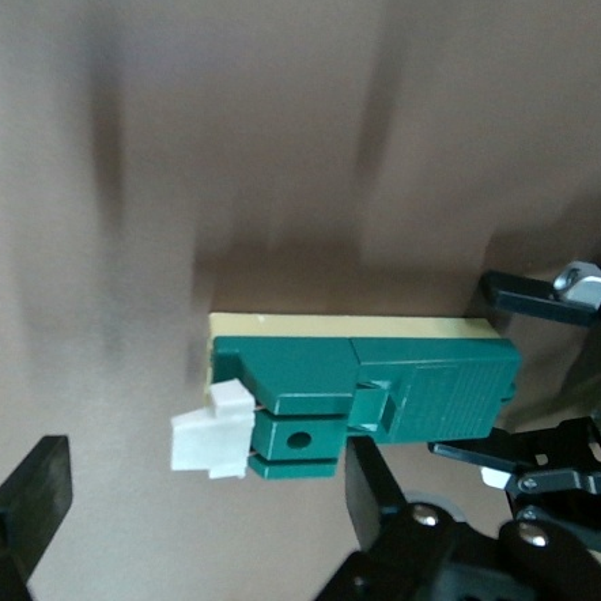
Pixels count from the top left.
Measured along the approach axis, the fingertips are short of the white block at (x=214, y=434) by 0.3 inches.
